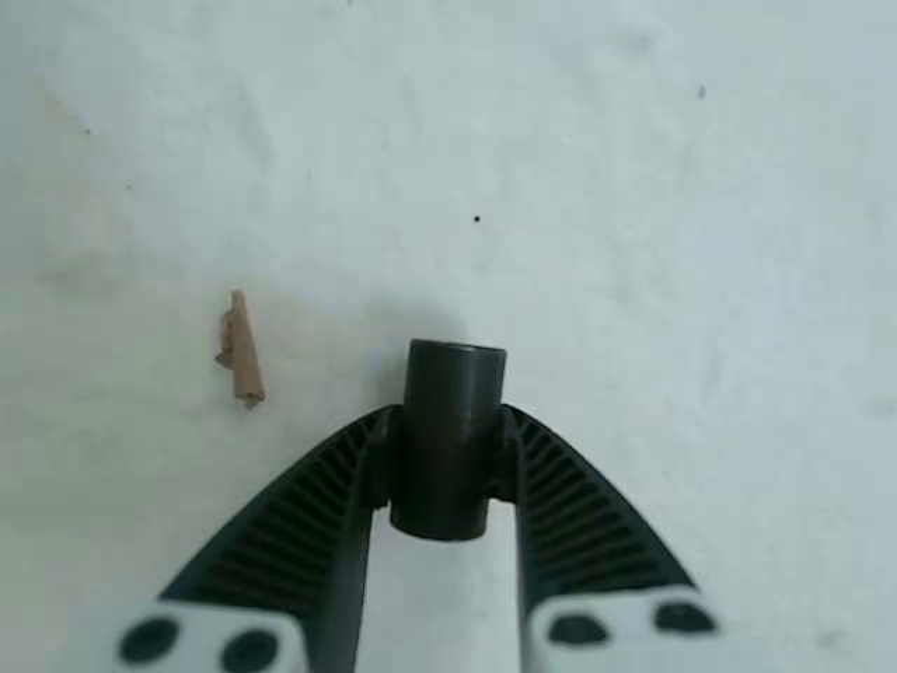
The true width of the black sleeve at [452, 421] is 1.8 centimeters.
Taking its longest dimension, the black sleeve at [452, 421] measures about 3.6 centimeters.
Measured point to point, the black sleeve at [452, 421] and the small brown chip at [240, 351] are 4.3 centimeters apart.
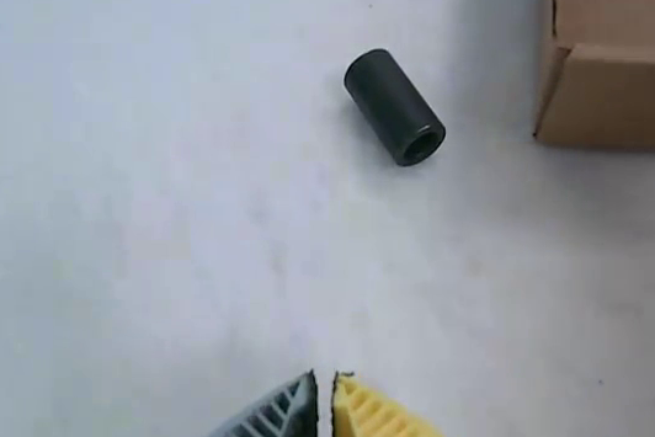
The true width of the bare sleeve at [394, 106] is 1.8 centimeters.
Taking its longest dimension, the bare sleeve at [394, 106] measures about 3.9 centimeters.
